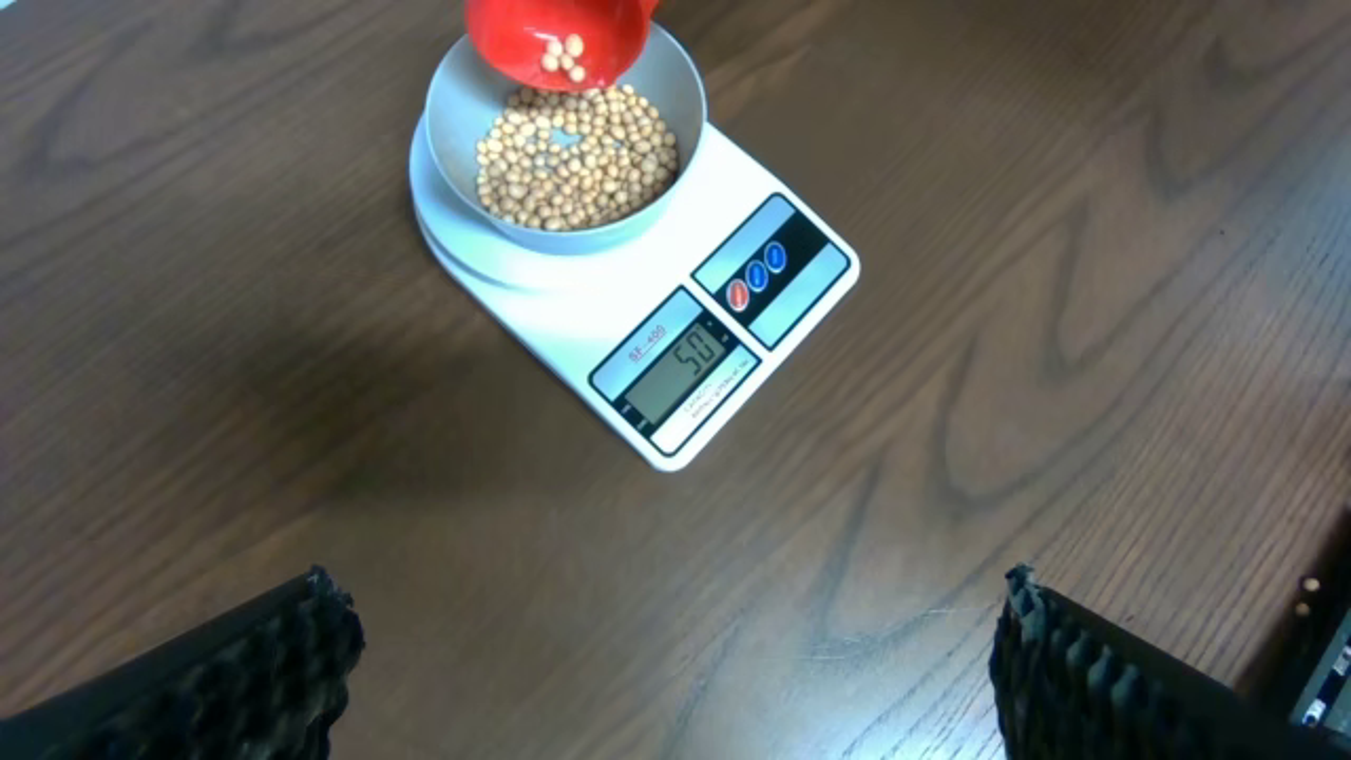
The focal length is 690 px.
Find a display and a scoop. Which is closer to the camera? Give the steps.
Display: at (697, 351), depth ~ 33.7 cm
Scoop: at (499, 34), depth ~ 25.4 cm
Compare the depths: 25.4 < 33.7
Closer to the camera: scoop
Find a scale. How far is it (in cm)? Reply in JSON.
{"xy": [663, 319], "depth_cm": 33.7}
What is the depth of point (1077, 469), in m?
0.350
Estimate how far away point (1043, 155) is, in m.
0.402
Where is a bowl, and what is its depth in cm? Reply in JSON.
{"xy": [467, 96], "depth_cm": 31.5}
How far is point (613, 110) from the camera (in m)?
0.336
